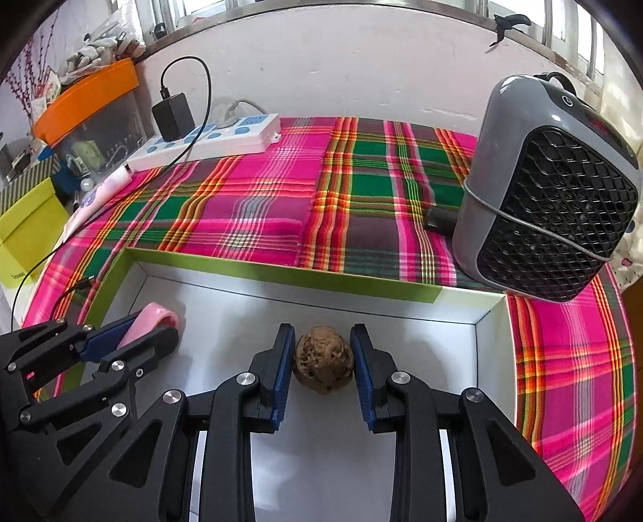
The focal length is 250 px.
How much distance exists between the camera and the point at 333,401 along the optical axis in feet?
0.36

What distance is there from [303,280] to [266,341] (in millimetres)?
41

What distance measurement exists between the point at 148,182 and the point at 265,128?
0.17m

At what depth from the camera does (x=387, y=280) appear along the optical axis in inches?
4.16

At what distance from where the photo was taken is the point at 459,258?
0.14 meters

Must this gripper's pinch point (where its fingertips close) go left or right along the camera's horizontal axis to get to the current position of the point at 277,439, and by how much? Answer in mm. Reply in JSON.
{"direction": "left", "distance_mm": 22}

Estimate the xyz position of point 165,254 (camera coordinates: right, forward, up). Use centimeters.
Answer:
(-9.4, 12.9, 0.9)

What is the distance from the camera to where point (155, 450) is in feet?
0.14

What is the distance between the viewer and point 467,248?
0.408 ft

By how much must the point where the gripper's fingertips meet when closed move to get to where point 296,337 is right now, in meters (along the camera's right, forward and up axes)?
(-0.014, 0.000, 0.000)

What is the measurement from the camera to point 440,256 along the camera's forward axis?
153 mm

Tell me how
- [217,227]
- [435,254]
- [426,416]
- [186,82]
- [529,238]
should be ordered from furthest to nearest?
[186,82] → [217,227] → [435,254] → [529,238] → [426,416]

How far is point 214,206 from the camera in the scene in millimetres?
203

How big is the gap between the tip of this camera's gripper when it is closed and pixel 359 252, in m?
0.06

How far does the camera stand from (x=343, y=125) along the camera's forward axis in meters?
0.30

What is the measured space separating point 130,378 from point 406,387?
0.12m

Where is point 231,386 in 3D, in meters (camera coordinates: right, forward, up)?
(-0.030, 0.073, -0.040)

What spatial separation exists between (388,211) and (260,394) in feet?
0.53

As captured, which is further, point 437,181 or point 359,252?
point 437,181

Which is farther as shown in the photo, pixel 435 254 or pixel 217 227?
pixel 217 227

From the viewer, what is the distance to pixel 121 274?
0.14 metres

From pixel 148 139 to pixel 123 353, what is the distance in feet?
1.75

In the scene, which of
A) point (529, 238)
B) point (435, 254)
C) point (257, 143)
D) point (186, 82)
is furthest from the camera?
point (186, 82)

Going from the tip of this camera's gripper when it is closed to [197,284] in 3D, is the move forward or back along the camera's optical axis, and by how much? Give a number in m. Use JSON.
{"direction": "forward", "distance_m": 0.020}

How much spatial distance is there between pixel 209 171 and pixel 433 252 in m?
0.25

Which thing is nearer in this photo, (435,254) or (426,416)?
(426,416)

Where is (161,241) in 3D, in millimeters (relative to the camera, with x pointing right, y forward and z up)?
(-140, 185, 24)
